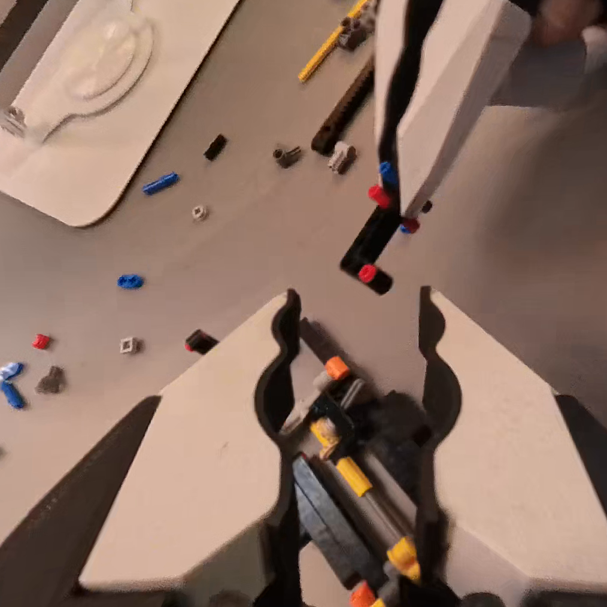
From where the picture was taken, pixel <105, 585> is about 6 cm away.
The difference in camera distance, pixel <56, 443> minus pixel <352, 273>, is 11 cm.
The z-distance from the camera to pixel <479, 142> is 23 cm.
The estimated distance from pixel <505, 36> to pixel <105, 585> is 15 cm.
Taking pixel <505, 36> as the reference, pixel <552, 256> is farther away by 6 cm.
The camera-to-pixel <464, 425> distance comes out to 8 cm.
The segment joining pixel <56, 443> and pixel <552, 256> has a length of 27 cm.
